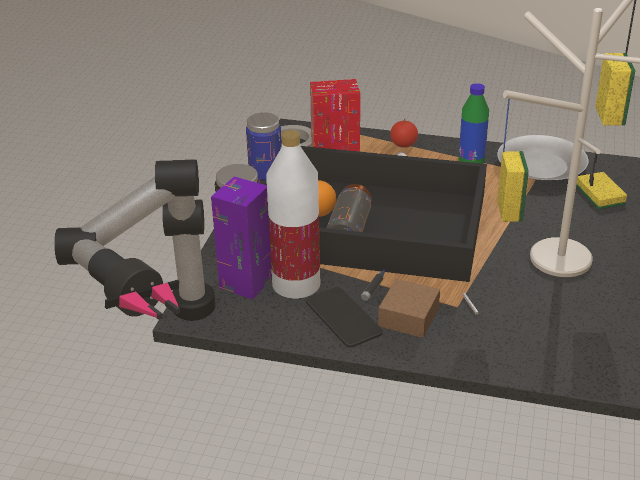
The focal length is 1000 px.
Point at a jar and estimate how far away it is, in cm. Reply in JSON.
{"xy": [351, 209], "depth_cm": 190.3}
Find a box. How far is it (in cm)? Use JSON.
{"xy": [409, 308], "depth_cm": 169.9}
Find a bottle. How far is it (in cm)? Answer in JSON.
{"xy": [474, 126], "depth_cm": 210.4}
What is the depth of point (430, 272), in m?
1.832
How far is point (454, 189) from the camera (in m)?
2.057
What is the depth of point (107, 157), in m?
3.752
